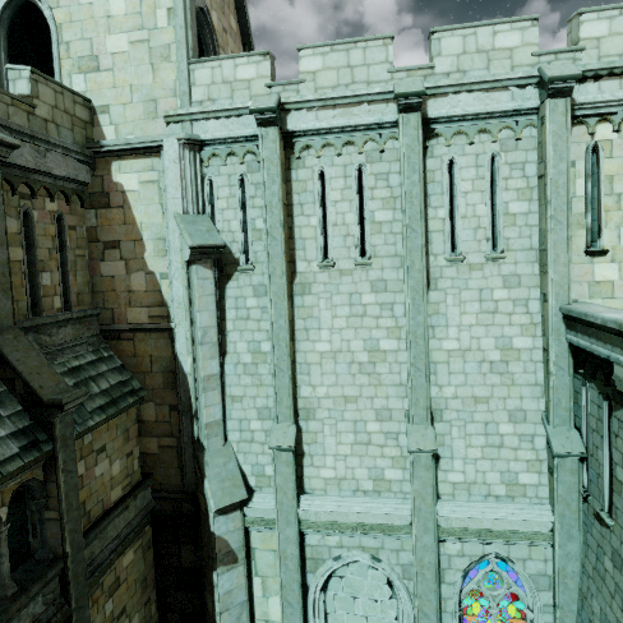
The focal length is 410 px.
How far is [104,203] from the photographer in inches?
440

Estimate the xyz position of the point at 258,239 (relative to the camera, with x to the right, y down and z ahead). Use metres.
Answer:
(-1.41, -1.94, 10.77)

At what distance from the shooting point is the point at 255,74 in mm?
10021

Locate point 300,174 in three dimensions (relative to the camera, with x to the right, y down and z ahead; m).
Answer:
(-0.29, -3.57, 10.35)

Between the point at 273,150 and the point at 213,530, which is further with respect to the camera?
the point at 213,530

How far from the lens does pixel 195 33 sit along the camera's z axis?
34.5ft

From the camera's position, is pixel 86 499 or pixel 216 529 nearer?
pixel 86 499

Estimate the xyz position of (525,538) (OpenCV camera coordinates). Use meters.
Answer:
(5.03, 5.29, 9.84)

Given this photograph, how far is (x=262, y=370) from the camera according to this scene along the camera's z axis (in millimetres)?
11015

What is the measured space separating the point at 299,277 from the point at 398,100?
4.85 meters

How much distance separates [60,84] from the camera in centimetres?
978

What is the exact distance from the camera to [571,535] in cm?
955

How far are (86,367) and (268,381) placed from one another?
177 inches

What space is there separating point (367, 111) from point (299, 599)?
12.4 m

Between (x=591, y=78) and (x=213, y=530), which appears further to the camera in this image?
(x=213, y=530)

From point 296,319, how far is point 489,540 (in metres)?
7.04

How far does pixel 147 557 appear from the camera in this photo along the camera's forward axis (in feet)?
37.5

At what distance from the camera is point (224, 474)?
1074 centimetres

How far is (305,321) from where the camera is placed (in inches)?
423

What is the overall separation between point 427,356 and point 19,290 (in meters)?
9.34

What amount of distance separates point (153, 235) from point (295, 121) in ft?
15.8
